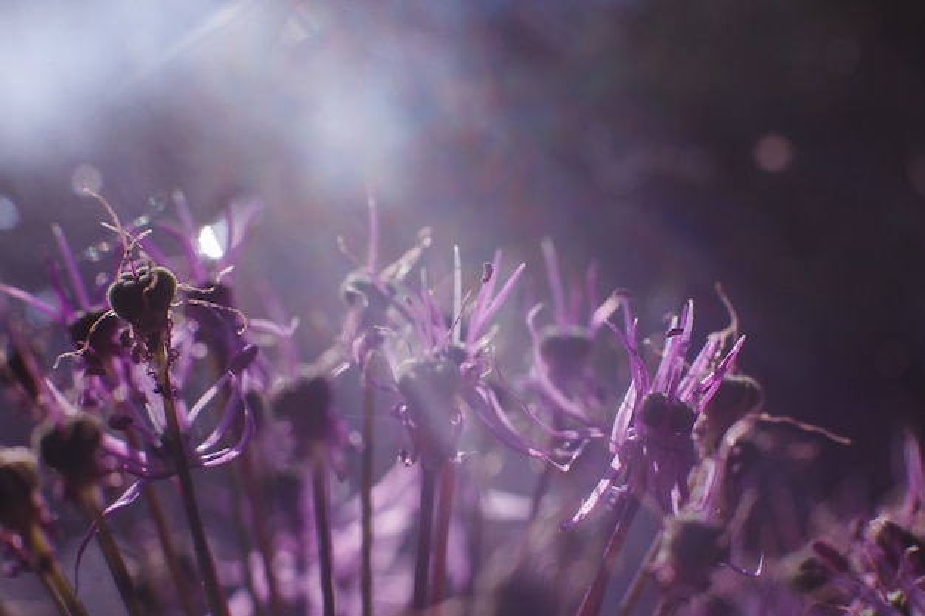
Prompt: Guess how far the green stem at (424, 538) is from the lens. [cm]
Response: 12.2 centimeters

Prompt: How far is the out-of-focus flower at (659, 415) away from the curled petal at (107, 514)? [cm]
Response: 4.9 centimeters

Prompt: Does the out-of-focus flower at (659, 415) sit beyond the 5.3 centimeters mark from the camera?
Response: yes

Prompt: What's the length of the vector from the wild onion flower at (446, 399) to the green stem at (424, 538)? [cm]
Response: 1.2 centimeters

